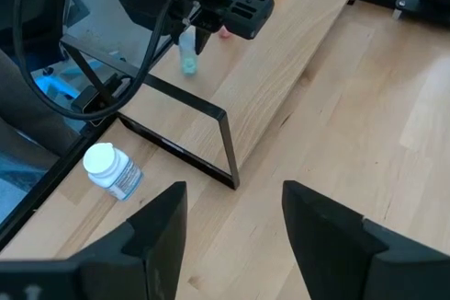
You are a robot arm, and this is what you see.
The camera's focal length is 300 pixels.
Which half of the photo should I crop off to keep the white cap near column 99, row 155, right or left?
Right
To lose sight of the white cap near column 99, row 155 as quickly as possible by panning, which way should the camera go, right or left?
Right
If this image were spun half a turn, would the gripper appear left of the small white-capped bottle near column 116, row 174?
Yes
Relative to the small white-capped bottle near column 116, row 174, is a rightward gripper move in the camera view a move away from or toward it?
Away from
